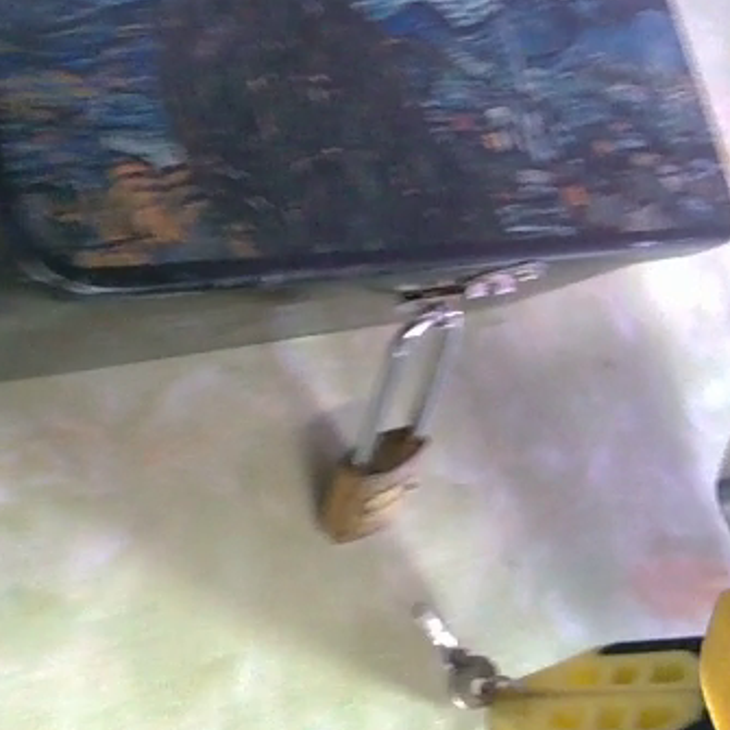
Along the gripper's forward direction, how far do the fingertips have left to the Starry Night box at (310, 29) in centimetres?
9.8 cm
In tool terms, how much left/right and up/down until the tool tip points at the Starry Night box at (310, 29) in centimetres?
0.5 cm to the right, then 4.0 cm up
